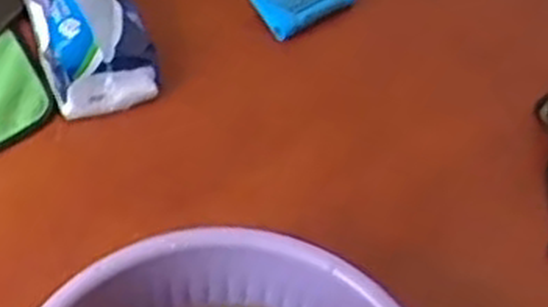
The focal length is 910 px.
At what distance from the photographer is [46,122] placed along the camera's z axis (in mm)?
849

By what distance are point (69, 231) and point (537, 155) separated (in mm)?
430

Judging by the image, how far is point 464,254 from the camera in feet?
2.61

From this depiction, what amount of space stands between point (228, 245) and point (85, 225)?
177 mm

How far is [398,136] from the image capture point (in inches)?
33.97

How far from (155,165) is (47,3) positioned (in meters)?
0.21

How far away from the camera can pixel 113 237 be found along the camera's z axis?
0.79 meters

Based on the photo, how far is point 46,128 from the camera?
2.720ft

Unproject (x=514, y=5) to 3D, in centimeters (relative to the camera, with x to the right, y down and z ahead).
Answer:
(25.0, -15.4, 94.1)

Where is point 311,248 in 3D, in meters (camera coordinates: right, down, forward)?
(0.027, 0.068, 0.661)

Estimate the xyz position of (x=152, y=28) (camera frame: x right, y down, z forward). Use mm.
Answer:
(-119, -122, 885)

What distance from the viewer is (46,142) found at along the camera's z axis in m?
0.82

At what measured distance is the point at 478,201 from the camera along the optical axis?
82.6cm

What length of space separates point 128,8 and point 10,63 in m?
0.13

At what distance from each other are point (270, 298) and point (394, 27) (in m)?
0.35

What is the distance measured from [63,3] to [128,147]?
155 mm

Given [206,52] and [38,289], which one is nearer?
[38,289]

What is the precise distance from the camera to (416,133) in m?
0.87

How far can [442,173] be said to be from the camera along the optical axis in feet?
2.75

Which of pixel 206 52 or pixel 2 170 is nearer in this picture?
pixel 2 170
